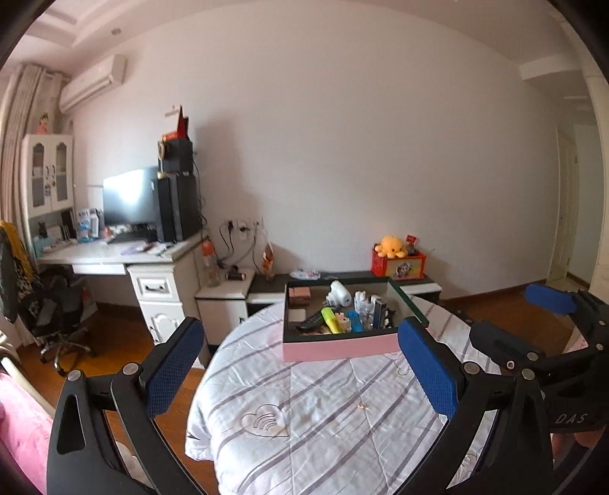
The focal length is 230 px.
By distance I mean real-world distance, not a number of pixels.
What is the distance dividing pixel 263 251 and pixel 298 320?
1.06 m

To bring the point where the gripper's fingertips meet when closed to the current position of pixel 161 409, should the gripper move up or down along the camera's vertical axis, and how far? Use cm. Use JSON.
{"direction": "down", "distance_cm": 2.6}

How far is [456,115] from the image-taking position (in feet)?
4.19

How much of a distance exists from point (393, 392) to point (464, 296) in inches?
76.00

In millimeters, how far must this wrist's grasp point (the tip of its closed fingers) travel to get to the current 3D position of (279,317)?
414

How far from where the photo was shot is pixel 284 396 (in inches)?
12.03

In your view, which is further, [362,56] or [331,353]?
[362,56]

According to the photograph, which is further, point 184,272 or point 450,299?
point 450,299

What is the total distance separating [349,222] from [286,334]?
1.18 metres

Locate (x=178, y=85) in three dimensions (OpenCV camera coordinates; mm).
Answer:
(-847, -1164, 1189)

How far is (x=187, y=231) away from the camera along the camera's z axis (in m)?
1.21

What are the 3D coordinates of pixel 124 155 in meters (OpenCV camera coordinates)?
(-1.310, -0.711, 1.299)

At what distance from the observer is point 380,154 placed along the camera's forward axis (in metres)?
1.37

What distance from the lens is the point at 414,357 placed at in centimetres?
8.7

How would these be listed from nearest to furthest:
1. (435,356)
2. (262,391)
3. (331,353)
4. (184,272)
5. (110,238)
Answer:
1. (435,356)
2. (262,391)
3. (331,353)
4. (184,272)
5. (110,238)

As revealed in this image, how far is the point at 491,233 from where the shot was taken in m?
1.53

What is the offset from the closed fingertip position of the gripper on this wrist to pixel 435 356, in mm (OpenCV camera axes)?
(53, 7, -58)

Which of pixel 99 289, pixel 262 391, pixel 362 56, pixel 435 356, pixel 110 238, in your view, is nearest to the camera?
pixel 435 356

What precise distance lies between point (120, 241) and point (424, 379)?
1699 mm

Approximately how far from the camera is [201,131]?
1296 mm

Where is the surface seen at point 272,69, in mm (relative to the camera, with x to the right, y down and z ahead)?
(-168, -1190, 1198)

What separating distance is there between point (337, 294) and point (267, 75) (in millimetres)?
1443

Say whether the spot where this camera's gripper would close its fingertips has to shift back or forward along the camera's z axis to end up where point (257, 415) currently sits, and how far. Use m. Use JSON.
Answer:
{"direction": "forward", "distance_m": 0.139}

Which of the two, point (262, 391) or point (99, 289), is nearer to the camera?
point (262, 391)

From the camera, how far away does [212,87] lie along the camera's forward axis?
3.986 ft

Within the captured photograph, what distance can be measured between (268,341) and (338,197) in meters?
1.17

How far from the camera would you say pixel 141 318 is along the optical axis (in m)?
1.60
